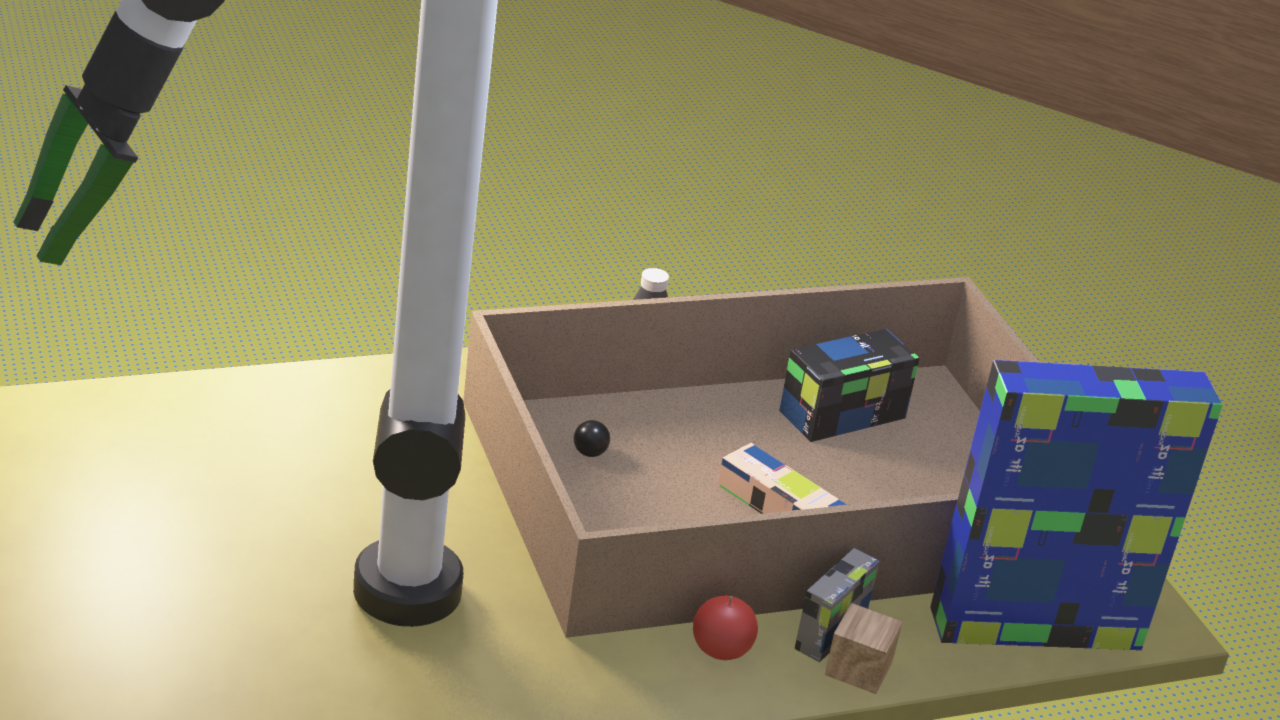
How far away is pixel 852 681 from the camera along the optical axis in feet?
6.65

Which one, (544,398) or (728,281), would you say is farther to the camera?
(728,281)

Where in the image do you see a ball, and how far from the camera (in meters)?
(591, 438), 2.260 meters

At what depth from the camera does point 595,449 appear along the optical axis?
226.4cm

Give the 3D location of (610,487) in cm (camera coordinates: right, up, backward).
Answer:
(-3.1, -13.5, -224.3)

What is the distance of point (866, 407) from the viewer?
237.6 centimetres

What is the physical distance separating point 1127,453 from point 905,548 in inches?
9.92

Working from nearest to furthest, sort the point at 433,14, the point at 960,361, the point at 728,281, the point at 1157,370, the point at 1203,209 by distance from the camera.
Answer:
the point at 433,14 → the point at 1157,370 → the point at 960,361 → the point at 728,281 → the point at 1203,209

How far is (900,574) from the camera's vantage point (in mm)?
2135

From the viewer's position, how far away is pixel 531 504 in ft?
6.94

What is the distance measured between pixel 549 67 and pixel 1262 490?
6.816ft

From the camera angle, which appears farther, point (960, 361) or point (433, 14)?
point (960, 361)

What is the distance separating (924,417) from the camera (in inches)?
95.68

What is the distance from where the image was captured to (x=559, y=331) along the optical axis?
7.618 feet

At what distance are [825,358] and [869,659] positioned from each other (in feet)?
1.47

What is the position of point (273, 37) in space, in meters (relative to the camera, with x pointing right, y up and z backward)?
(-0.895, 0.788, -5.177)

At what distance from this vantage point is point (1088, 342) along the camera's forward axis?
4436 mm

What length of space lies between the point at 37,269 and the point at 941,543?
8.385 feet
